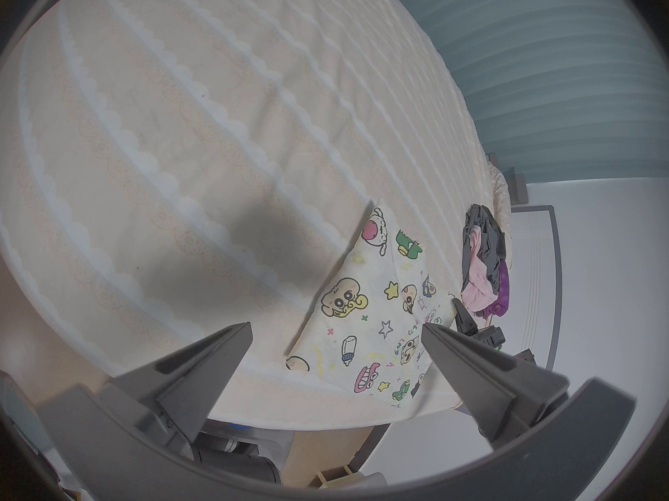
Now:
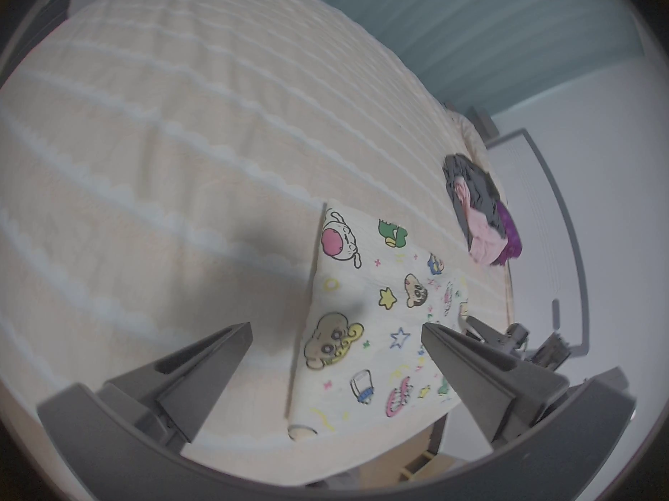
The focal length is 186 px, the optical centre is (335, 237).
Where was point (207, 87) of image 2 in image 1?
[319, 75]
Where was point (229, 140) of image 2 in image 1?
[326, 127]
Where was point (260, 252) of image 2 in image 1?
[323, 219]
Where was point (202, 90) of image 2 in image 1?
[315, 76]
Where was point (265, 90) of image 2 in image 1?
[359, 97]
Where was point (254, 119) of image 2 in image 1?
[346, 118]
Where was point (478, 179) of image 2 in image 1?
[492, 235]
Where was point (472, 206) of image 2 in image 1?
[478, 255]
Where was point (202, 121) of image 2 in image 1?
[311, 102]
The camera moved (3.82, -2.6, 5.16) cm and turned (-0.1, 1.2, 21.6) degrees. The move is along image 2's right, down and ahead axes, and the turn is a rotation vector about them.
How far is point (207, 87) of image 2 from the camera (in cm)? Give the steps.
Match in image 1: (319, 75)
Lens distortion: too large to triangulate
Estimated depth ≈ 14.4 cm
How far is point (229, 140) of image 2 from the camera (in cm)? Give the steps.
Match in image 1: (326, 127)
Lens distortion: too large to triangulate
Estimated depth ≈ 15.2 cm
